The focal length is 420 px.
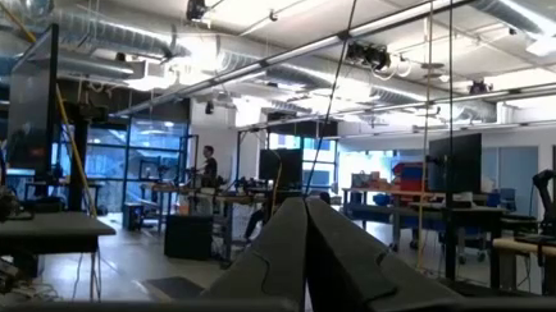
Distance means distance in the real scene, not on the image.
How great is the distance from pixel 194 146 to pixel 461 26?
125.11 inches

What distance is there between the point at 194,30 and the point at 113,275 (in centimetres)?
255.7

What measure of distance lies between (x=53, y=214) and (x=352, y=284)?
4.613ft

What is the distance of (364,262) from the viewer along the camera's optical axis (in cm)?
7.1

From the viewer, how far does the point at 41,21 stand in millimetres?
3608

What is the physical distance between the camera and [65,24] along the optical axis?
12.243ft

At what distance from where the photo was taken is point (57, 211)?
4.377 ft

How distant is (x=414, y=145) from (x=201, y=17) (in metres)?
2.712

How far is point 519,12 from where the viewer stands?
3.147 metres

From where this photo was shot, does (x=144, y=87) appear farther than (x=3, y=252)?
Yes

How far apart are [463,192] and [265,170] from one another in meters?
1.965

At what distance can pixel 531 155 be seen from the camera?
461.6cm

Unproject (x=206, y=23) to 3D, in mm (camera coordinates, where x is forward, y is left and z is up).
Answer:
(4011, 699, 1300)

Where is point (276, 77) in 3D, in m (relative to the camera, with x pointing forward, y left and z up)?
(4.820, 0.027, 0.919)

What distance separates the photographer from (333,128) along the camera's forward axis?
4.975m

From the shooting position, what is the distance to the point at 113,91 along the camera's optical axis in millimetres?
4877

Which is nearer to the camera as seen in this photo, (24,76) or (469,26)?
(24,76)

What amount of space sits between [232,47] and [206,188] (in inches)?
63.08

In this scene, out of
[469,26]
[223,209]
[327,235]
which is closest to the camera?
[327,235]

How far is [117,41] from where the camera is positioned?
402.0 cm

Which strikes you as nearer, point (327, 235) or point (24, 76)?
point (327, 235)

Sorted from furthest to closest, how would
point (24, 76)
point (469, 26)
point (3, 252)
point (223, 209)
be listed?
point (223, 209)
point (469, 26)
point (24, 76)
point (3, 252)

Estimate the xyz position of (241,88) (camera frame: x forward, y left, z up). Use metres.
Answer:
(5.069, 0.452, 0.826)
